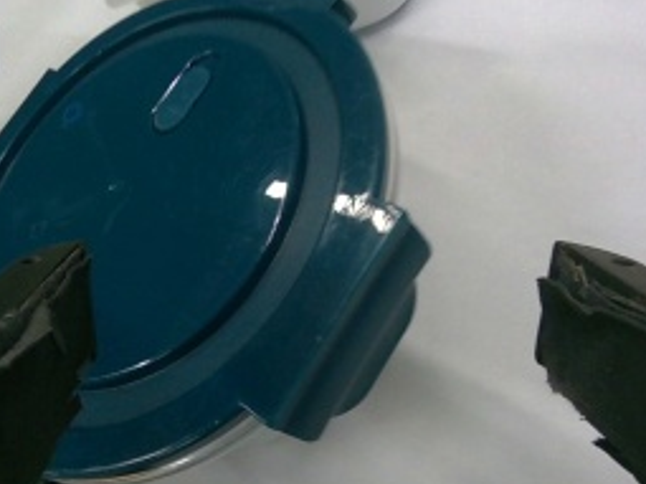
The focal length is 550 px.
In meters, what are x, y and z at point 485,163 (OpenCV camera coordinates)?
(0.053, -0.026, 0.189)

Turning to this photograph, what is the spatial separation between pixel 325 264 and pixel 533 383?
78 millimetres

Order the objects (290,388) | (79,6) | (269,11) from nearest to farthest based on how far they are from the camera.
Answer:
(290,388) < (269,11) < (79,6)

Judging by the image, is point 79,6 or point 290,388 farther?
point 79,6

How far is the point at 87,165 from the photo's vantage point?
15.6 cm

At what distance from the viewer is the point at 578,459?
0.145 meters

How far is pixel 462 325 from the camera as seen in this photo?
169mm

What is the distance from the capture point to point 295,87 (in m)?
0.140

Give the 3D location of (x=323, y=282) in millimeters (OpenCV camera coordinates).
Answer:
(0, 8, 112)

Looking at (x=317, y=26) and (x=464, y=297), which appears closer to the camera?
(x=317, y=26)

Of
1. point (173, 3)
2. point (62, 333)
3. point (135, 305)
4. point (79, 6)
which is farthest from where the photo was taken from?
point (79, 6)

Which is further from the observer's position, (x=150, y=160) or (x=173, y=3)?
(x=173, y=3)

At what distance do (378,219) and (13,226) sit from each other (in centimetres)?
11.3

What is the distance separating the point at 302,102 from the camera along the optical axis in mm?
136

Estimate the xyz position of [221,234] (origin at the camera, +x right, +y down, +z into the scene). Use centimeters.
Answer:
(-2.4, -0.2, 12.7)

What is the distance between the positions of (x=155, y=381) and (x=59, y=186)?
0.074 m

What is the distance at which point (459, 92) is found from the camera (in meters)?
0.204

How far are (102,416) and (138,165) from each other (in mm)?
67

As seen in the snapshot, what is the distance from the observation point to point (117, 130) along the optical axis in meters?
0.157

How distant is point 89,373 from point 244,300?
4.1cm

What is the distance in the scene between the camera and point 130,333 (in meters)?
0.125

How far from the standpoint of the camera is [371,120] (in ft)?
0.408
